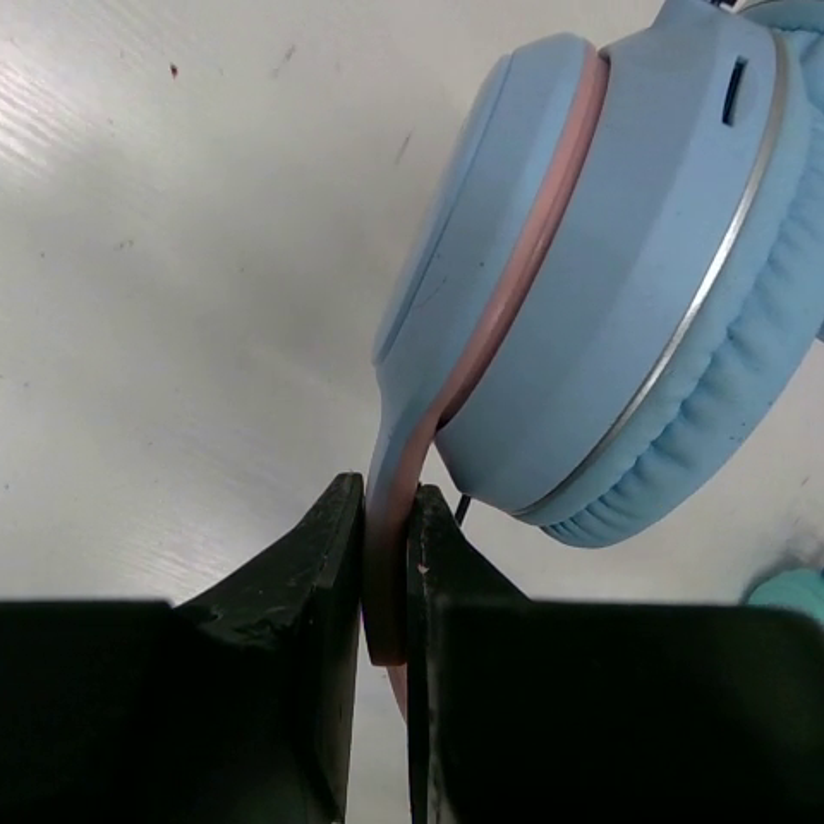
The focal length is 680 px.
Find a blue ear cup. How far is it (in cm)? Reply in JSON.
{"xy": [558, 438], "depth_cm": 10.7}
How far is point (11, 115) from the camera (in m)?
0.245
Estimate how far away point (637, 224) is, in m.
0.094
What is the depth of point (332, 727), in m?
0.095
